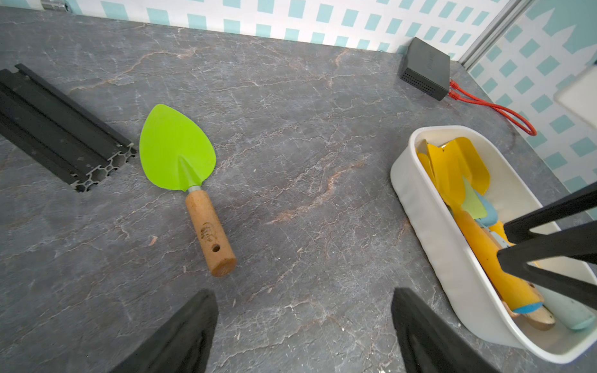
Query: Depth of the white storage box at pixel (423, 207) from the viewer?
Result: Depth: 260 millimetres.
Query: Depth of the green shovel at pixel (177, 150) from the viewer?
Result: Depth: 247 millimetres.
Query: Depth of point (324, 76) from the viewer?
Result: Depth: 392 millimetres.
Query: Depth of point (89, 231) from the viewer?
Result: Depth: 196 millimetres.
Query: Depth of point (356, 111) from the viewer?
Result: Depth: 370 millimetres.
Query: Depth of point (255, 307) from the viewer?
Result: Depth: 202 millimetres.
